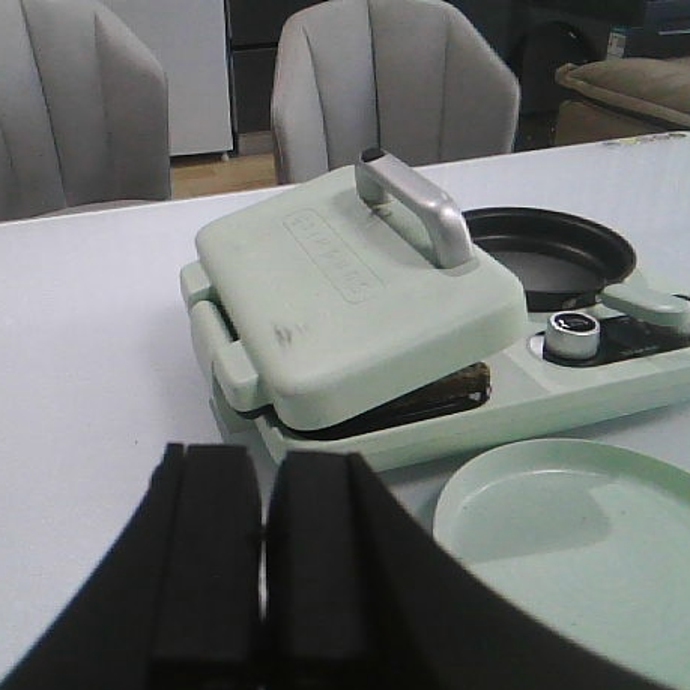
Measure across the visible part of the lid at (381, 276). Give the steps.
Physical size ≈ 16.1 cm
Edge pixels: (234, 340), (469, 239)
Apparent size = √((469 − 234)² + (340 − 239)²) = 256 px
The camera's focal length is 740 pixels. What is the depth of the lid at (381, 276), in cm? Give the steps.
Depth = focal length × physical size / apparent size = 740 × 16.1 / 256 = 46.5 cm
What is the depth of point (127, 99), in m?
1.677
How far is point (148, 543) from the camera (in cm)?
8.7
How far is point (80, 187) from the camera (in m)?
1.771
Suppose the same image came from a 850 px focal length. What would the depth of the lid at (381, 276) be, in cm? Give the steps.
Depth = focal length × physical size / apparent size = 850 × 16.1 / 256 = 53.5 cm
